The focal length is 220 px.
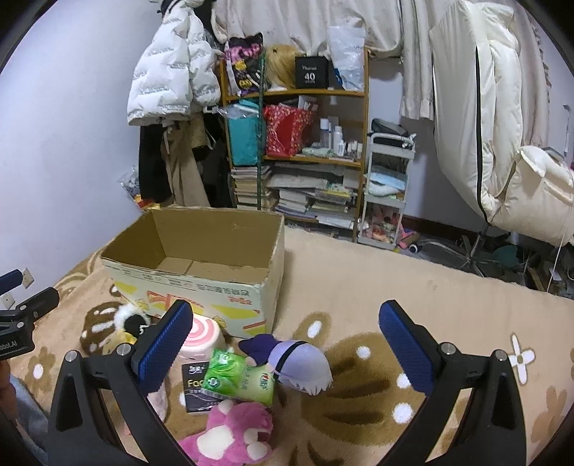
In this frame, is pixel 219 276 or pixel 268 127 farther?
pixel 268 127

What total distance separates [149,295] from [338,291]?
11.08 inches

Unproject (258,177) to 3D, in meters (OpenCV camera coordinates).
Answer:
(-0.129, -0.274, 0.982)

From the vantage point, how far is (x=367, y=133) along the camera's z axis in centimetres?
82.4

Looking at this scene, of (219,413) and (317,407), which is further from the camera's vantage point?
(317,407)

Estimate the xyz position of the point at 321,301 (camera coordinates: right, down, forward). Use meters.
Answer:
(0.053, 0.096, 0.322)

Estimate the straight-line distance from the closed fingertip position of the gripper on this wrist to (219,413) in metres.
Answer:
0.158

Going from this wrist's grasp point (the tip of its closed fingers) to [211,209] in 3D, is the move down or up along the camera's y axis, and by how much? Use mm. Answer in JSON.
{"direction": "up", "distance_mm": 80}

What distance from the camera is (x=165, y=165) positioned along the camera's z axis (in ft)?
3.341

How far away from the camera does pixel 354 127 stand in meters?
1.004

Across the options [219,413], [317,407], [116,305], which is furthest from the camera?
[116,305]

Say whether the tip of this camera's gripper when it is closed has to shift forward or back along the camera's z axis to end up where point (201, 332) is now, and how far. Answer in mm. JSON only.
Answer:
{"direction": "forward", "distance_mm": 96}

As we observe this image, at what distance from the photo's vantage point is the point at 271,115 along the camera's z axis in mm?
906

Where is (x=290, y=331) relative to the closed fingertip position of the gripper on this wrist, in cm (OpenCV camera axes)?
(0.4, 9.0, 15.2)

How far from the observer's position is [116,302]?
0.980 ft

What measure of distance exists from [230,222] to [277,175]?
0.842 m

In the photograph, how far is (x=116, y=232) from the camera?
1.073 meters

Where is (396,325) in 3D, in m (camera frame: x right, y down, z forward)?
(0.048, 0.039, 0.084)

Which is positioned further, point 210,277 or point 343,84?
point 343,84

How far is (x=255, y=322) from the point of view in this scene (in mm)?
240

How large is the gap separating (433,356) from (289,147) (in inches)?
40.38

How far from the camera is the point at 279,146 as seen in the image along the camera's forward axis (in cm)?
98.2

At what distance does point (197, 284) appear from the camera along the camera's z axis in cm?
21.4

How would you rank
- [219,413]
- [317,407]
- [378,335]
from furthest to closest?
[378,335], [317,407], [219,413]

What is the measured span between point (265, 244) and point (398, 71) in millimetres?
1130

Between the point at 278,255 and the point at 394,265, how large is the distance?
9.52 inches

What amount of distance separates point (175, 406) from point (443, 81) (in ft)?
3.715
